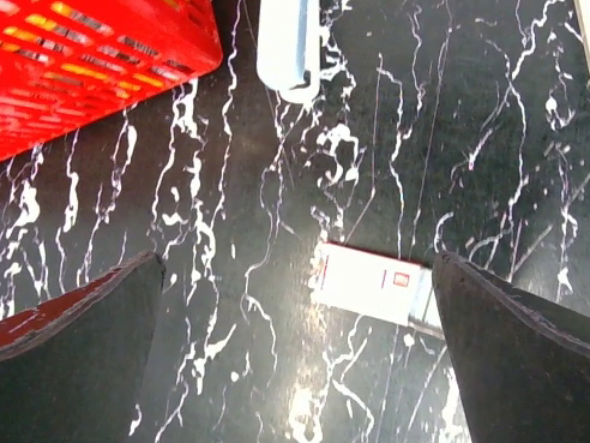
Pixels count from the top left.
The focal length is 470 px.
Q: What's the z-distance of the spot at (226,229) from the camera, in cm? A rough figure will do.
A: 36
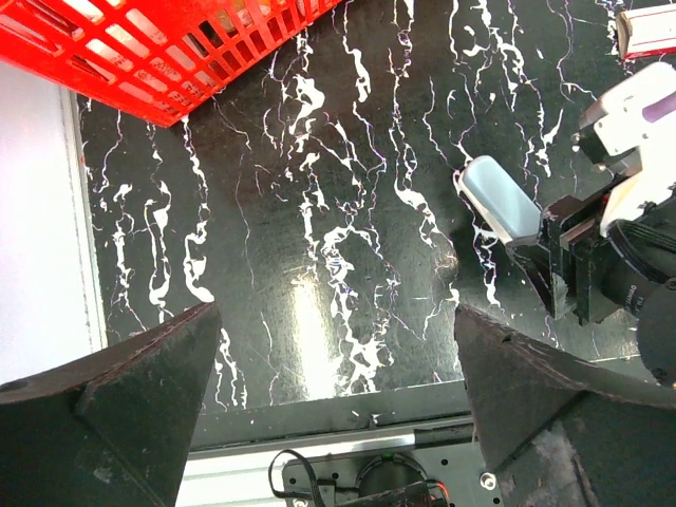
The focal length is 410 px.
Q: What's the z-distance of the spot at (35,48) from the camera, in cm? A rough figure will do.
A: 23
